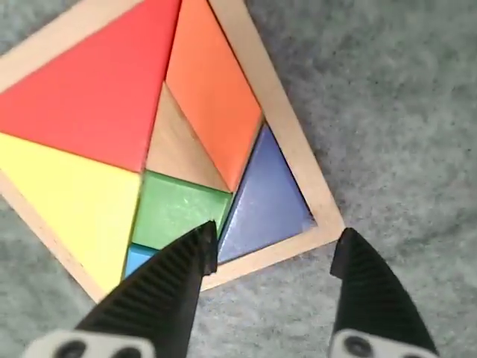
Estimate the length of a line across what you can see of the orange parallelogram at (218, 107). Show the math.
Real span ~ 5.5 cm
Opposite edges: (177, 23), (245, 161)
Span in pixels = sqrt((245 - 177)**2 + (161 - 23)**2) = 154 px
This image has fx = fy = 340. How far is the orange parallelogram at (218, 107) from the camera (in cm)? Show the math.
Distance = focal length * real span / span in pixels = 340 * 5.5 / 154 = 12.1 cm
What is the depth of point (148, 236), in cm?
15.5
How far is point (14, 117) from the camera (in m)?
0.135
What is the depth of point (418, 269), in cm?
15.6
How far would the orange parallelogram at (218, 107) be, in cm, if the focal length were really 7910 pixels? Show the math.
Distance = focal length * real span / span in pixels = 7910 * 5.5 / 154 = 282.5 cm
